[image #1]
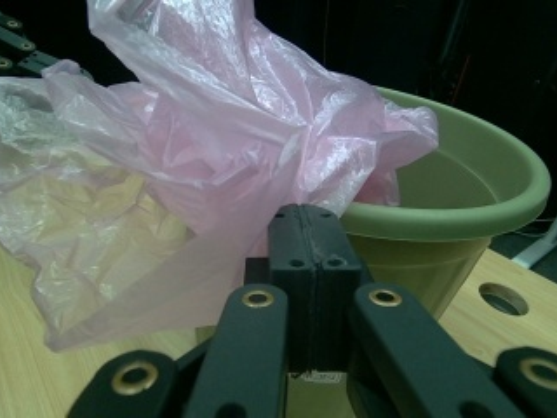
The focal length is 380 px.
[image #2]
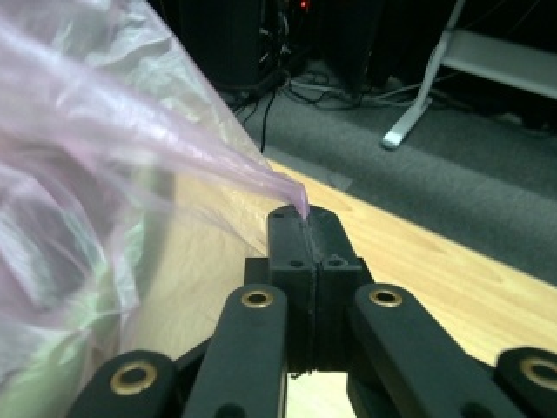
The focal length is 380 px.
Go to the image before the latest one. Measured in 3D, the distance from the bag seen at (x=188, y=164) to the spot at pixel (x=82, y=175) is 5 cm.
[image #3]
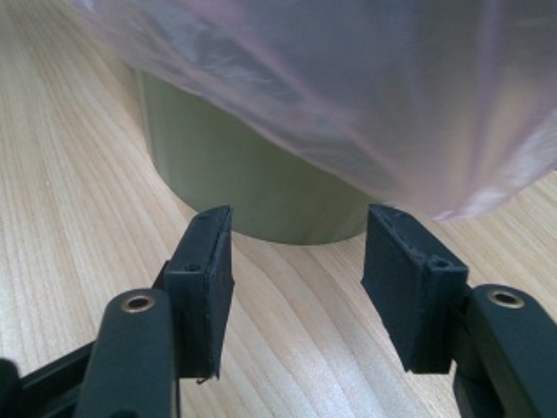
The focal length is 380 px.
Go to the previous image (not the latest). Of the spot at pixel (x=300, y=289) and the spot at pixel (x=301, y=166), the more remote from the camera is the spot at pixel (x=301, y=166).
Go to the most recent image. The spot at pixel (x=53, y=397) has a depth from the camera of 6 cm.
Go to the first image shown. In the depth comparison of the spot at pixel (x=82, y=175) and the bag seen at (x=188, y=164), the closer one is the bag seen at (x=188, y=164).
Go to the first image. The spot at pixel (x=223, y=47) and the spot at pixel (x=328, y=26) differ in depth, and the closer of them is the spot at pixel (x=223, y=47).
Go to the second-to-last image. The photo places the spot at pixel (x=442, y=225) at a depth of 131 cm.
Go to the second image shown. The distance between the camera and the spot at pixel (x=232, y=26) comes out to 142 cm.
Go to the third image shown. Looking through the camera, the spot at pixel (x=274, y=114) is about 13 cm away.
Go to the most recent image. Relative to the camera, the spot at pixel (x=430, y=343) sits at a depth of 8 cm.
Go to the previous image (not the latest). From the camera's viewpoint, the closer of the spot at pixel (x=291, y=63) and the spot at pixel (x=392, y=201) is the spot at pixel (x=392, y=201).
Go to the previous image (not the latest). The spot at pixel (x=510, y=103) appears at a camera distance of 179 cm.
